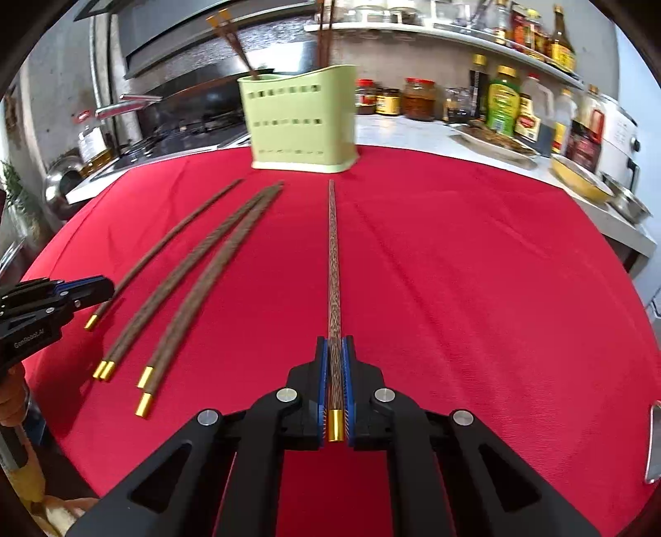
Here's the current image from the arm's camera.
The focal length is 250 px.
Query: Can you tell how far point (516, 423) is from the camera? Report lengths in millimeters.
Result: 94 mm.
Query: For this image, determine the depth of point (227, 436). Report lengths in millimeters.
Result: 61 mm.
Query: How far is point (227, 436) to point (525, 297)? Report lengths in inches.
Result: 7.9 in.
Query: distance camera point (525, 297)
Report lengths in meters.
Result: 0.151 m.
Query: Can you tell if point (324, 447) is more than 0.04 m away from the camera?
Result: Yes.
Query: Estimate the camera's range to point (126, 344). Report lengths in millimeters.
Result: 129 mm.
